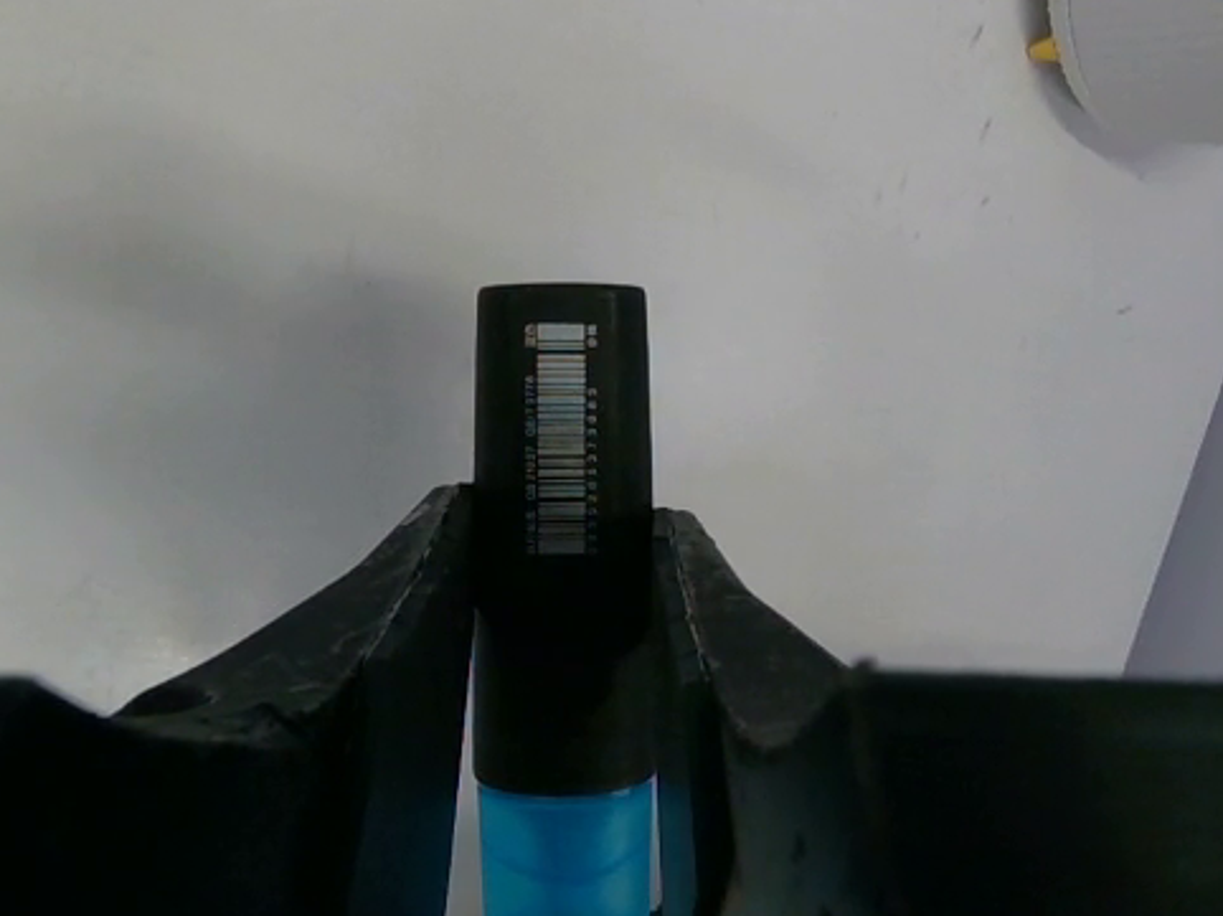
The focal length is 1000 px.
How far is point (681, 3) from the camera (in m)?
0.309
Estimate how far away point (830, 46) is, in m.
0.346
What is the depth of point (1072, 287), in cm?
45.9
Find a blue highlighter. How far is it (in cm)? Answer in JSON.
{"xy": [562, 353], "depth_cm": 14.0}
